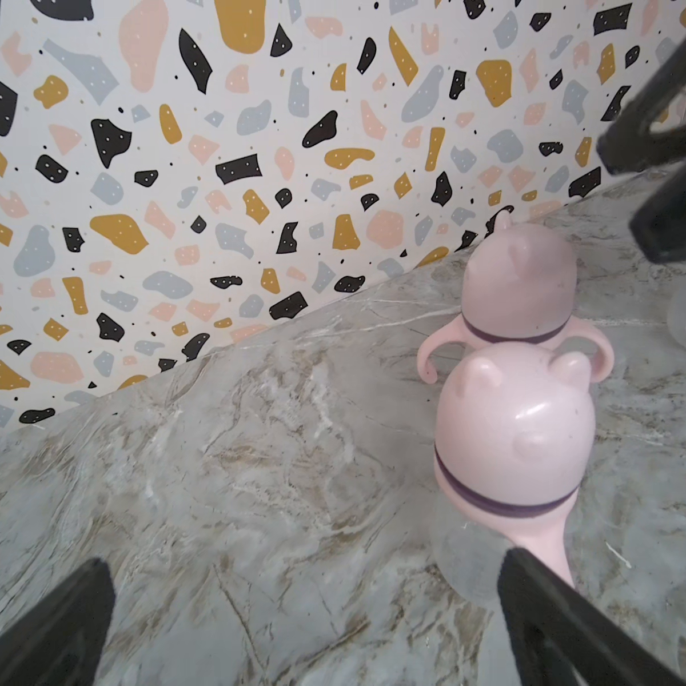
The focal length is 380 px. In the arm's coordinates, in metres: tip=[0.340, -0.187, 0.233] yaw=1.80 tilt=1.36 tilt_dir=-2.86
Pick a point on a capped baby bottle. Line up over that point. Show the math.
Capped baby bottle: at (513, 438)
Where the gripper would land: below the picture
Gap right in the picture ≈ 0.083 m
Gap up in the picture ≈ 0.065 m
Picture right, in the arm's axes = (cos(yaw), sin(yaw)) = (cos(1.80), sin(1.80)) = (-0.227, 0.974)
Picture up, in the arm's axes = (-sin(yaw), cos(yaw)) = (-0.974, -0.227)
Move = gap right × picture right + gap up × picture up = 0.083 × (-0.227, 0.974) + 0.065 × (-0.974, -0.227) = (-0.082, 0.066) m
New position = tip + move = (0.340, -0.187) + (-0.082, 0.066) = (0.258, -0.121) m
Distance to move = √((-0.082)² + 0.066²) = 0.105 m
Lined up already (within 0.02 m)? 0.105 ≥ 0.02, so no
